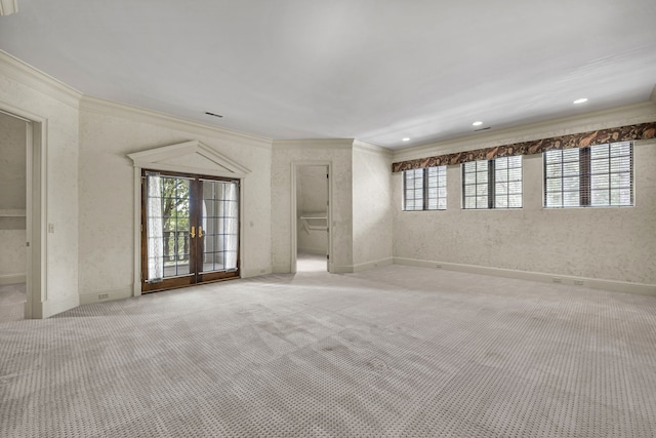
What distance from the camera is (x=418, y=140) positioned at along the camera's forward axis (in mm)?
6738

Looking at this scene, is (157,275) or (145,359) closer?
(145,359)

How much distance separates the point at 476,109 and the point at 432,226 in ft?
10.1

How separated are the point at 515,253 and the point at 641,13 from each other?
4.34 m

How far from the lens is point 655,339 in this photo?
2955 mm

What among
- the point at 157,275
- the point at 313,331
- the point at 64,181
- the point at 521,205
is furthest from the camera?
the point at 521,205

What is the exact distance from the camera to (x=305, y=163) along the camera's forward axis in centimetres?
664

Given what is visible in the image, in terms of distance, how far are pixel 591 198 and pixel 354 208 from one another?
4.38 m

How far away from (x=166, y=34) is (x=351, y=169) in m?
4.48

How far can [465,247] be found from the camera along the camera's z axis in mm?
6574

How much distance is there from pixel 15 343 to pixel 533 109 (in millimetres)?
7504

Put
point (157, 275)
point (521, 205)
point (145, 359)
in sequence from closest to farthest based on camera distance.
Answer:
point (145, 359) < point (157, 275) < point (521, 205)

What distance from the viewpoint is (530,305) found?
415 cm

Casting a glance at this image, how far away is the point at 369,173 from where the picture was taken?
7.19 m

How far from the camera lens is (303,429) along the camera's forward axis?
1.74 m

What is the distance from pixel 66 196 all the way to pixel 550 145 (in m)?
7.98

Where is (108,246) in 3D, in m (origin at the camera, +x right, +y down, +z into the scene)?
(-3.35, 0.42, 4.42)

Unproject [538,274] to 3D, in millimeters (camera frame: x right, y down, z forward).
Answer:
(4060, 1067, 5582)

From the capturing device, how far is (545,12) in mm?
2475

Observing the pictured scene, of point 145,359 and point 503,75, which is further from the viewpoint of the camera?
point 503,75

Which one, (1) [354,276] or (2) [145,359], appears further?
(1) [354,276]

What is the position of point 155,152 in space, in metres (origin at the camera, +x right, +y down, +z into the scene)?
(-2.85, -1.10, 4.77)

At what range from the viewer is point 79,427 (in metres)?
1.76
